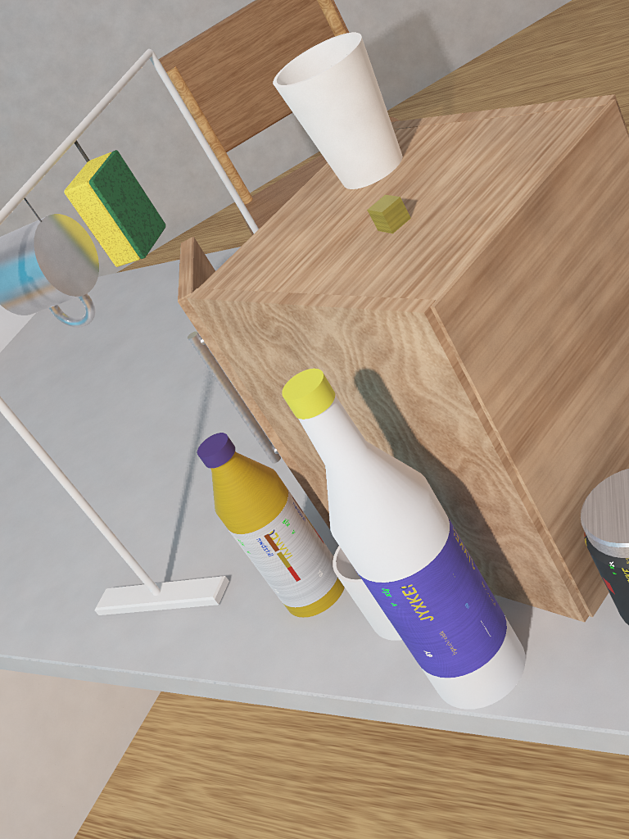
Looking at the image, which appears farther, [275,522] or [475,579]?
[275,522]

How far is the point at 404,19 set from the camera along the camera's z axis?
3.839 m

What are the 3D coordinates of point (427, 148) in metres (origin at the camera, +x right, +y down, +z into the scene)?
(0.091, -0.217, 0.857)

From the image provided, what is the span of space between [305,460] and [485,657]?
0.247 meters

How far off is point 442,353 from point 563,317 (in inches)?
4.73

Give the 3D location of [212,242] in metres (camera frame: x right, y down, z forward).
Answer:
(-0.364, -0.629, 3.816)

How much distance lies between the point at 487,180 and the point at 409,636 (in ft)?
1.091

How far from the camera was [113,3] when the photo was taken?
3.603 metres

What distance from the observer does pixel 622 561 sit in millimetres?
738

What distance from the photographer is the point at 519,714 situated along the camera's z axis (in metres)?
0.790

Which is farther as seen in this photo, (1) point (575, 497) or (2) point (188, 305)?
(2) point (188, 305)

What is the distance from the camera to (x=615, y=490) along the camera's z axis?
2.522ft

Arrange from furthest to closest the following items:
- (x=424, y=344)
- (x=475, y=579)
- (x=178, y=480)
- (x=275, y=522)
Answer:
(x=178, y=480), (x=275, y=522), (x=475, y=579), (x=424, y=344)

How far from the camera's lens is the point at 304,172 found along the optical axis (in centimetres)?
258.3

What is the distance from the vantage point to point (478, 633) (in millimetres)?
775

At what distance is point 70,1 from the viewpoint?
3.571m

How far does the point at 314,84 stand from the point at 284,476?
485 millimetres
